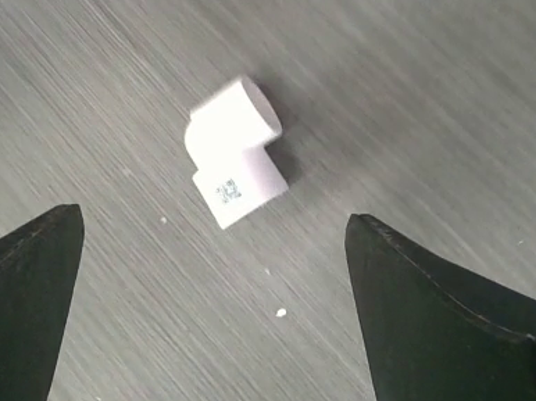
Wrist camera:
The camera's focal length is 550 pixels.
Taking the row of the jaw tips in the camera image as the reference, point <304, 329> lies below it.
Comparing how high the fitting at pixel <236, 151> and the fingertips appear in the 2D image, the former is higher.
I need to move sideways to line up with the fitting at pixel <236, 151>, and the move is 9 mm right.
